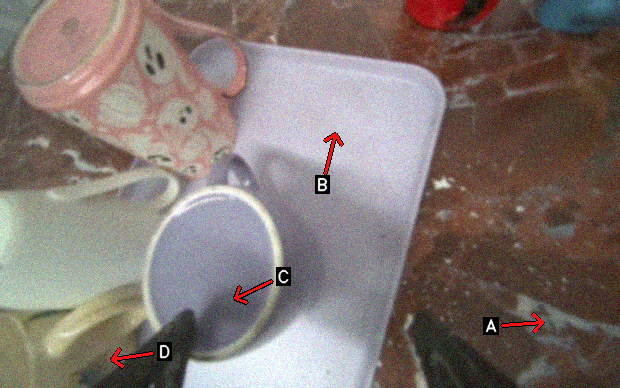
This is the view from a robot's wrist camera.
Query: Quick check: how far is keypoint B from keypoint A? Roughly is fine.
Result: Best guess: 19cm.
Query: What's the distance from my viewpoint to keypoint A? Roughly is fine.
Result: About 14cm from the camera.
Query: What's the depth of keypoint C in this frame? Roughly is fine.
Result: 10cm or so.
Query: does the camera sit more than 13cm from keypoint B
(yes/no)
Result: yes
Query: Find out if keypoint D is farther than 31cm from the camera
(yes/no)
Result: no
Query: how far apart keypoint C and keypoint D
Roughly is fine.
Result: I'd say 15cm.
